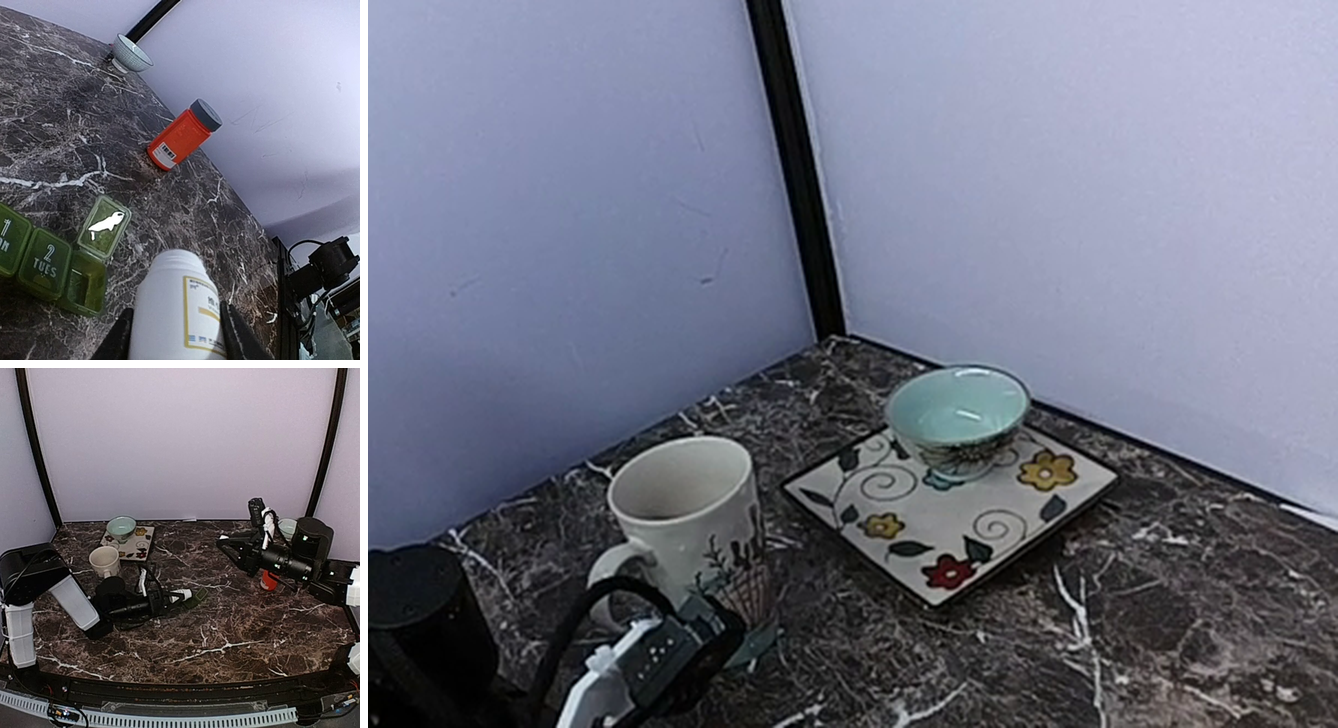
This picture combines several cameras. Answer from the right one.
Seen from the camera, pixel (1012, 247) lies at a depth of 0.710 metres.
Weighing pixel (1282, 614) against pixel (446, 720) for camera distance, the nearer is pixel (446, 720).
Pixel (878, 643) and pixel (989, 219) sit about 0.418 metres from each other.
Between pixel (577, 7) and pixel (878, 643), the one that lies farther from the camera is pixel (577, 7).
